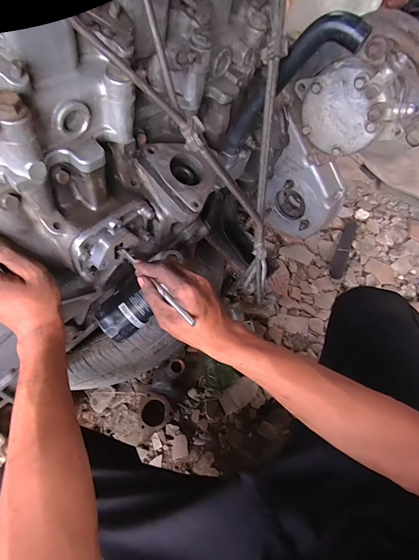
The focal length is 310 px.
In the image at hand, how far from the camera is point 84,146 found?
0.309 metres

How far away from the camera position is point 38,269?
32.1cm

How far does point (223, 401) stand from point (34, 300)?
0.509 metres

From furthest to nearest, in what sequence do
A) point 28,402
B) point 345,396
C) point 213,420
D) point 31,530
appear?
1. point 213,420
2. point 345,396
3. point 28,402
4. point 31,530

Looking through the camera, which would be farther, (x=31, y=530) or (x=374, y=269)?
(x=374, y=269)

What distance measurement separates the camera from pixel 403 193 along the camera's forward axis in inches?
37.10

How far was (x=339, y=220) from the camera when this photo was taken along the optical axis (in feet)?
3.118

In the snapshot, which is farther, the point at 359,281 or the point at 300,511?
the point at 359,281

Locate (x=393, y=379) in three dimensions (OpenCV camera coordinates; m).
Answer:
(0.293, 0.158, 0.496)

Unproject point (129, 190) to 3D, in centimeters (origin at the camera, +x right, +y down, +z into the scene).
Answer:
(-10.0, -11.0, 38.6)

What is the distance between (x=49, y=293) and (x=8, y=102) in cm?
17.8

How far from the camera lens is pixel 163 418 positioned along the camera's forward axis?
0.655m

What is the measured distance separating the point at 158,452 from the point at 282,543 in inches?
13.88

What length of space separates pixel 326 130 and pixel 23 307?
44.7 cm

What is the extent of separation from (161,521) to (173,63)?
53.3 centimetres

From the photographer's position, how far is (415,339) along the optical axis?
0.490m

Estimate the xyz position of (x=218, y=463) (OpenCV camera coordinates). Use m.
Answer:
(0.019, 0.378, 0.644)

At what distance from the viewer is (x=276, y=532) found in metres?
0.363

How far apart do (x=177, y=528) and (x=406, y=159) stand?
1139mm

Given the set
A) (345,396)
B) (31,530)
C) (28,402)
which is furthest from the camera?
(345,396)

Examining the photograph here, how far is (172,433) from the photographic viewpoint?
66.2 cm

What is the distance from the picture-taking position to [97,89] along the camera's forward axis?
29.5cm

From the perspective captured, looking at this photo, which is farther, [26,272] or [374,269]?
[374,269]
